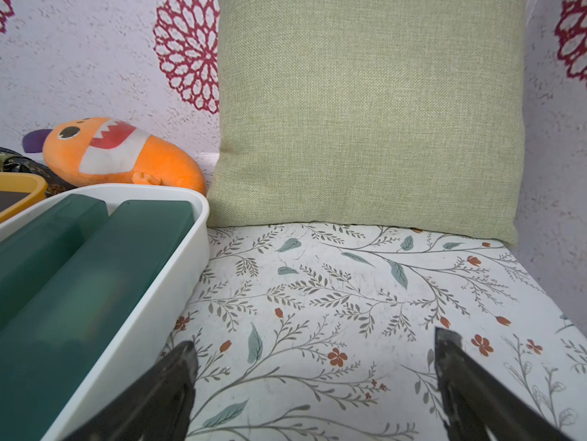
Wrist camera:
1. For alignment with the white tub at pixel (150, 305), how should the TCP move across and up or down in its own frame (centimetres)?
11.0 centimeters left and 3.3 centimeters down
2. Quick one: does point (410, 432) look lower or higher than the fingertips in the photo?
lower
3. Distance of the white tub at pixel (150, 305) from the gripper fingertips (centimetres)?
12.8 centimeters
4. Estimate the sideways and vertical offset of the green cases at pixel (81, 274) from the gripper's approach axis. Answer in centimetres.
18.5 centimeters left and 3.7 centimeters down
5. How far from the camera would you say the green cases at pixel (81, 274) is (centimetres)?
19.3 centimeters
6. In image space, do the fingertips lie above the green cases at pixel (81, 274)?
no
